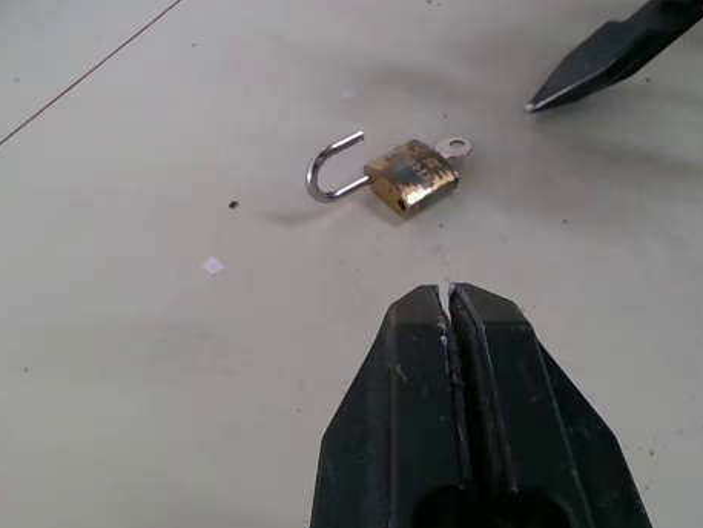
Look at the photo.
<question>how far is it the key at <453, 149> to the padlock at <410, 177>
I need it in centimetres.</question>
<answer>2.6 centimetres.</answer>
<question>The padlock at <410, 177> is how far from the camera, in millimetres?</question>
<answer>200 millimetres.</answer>
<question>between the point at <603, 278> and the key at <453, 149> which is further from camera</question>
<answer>The key at <453, 149>.</answer>
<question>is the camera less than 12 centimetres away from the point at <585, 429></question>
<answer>Yes.</answer>
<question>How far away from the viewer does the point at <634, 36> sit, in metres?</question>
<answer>0.211 metres.</answer>
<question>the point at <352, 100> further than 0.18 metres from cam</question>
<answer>Yes.</answer>
